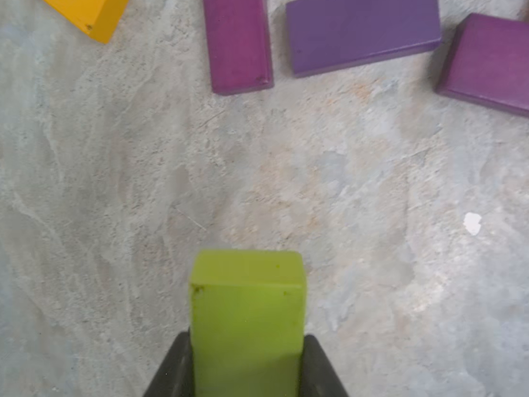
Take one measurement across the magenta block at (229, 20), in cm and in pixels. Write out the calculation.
Real size ≈ 2.8 cm
Edge pixels: (205, 23), (267, 17)
Size in pixels = √((267 - 205)² + (23 - 17)²) = 62 px
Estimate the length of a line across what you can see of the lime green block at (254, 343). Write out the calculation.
Real size ≈ 2.7 cm
Edge pixels: (191, 343), (302, 343)
Size in pixels = 302 - 191 = 111 px
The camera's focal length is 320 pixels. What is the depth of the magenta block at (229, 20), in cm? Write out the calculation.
Distance = focal length · real size / size in pixels = 320 · 2.8 / 62 = 14.5 cm
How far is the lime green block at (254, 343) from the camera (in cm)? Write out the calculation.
Distance = focal length · real size / size in pixels = 320 · 2.7 / 111 = 7.8 cm
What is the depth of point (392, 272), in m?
0.148
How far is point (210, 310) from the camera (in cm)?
7.6
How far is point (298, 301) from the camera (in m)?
0.074
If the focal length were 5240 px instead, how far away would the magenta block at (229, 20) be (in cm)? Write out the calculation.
Distance = focal length · real size / size in pixels = 5240 · 2.8 / 62 = 236.6 cm
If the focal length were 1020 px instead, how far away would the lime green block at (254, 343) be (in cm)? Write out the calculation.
Distance = focal length · real size / size in pixels = 1020 · 2.7 / 111 = 24.8 cm
